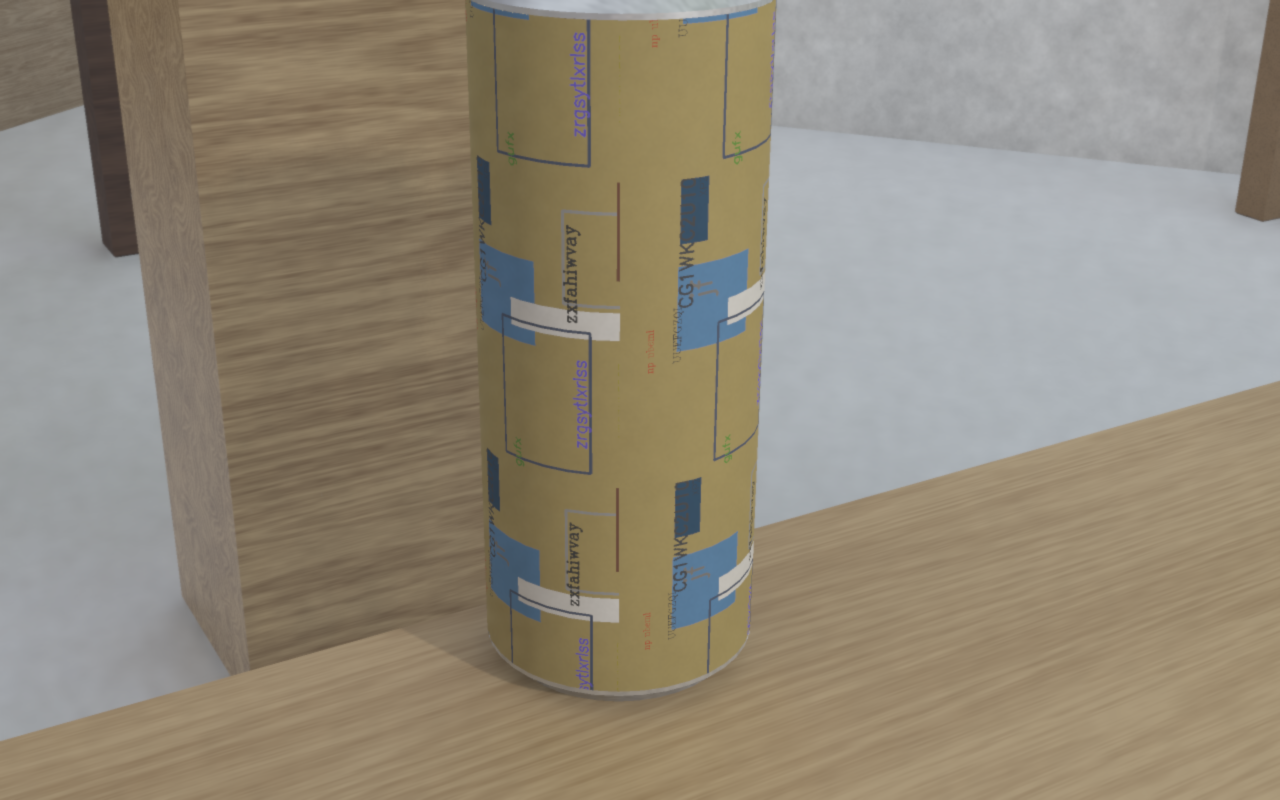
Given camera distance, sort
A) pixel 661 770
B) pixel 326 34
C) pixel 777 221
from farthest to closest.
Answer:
pixel 777 221 > pixel 326 34 > pixel 661 770

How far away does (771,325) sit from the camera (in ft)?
8.158

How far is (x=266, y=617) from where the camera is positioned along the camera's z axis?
1.483 metres

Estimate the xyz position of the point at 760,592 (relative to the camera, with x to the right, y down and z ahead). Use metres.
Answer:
(0.026, 0.041, 0.339)

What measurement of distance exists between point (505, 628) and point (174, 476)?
1395 millimetres

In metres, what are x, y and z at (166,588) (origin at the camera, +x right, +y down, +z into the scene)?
(-0.519, 0.207, 1.739)

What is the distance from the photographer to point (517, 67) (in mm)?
255

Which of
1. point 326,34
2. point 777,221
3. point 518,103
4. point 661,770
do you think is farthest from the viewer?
point 777,221

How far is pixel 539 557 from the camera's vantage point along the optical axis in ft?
0.950

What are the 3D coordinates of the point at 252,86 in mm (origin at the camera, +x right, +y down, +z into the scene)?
(-317, -257, 1298)

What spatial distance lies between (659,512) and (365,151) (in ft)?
3.728

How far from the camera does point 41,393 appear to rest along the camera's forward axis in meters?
2.221

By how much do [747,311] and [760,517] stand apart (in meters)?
1.635

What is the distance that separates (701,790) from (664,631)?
3.0cm

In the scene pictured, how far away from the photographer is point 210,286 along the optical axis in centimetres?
134.0

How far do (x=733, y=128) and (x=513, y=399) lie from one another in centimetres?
6.2

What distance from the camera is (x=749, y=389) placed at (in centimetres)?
28.7

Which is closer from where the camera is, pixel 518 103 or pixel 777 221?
pixel 518 103

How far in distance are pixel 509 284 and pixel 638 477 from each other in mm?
41

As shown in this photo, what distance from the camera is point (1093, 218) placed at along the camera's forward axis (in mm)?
3018

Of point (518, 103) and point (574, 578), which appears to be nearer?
point (518, 103)

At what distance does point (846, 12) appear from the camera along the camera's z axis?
349.5cm

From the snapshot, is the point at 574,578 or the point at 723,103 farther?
the point at 574,578
